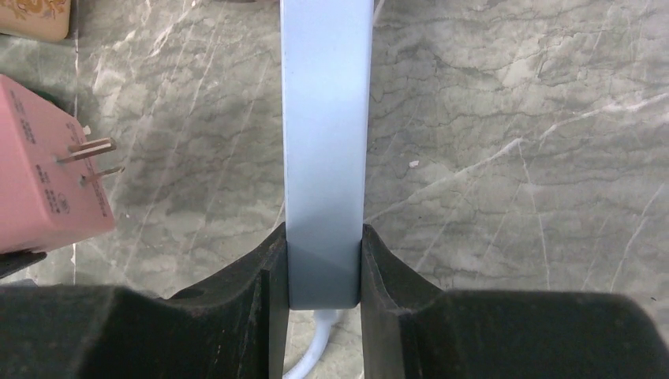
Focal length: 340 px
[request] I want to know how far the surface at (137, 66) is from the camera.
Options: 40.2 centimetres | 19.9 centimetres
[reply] 19.9 centimetres
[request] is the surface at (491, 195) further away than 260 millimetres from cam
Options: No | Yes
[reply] No
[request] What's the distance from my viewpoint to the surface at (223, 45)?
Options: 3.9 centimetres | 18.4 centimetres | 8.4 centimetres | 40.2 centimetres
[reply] 18.4 centimetres
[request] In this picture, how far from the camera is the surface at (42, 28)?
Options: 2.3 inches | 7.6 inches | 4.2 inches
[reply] 7.6 inches
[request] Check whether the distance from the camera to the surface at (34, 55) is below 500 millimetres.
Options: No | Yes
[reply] Yes
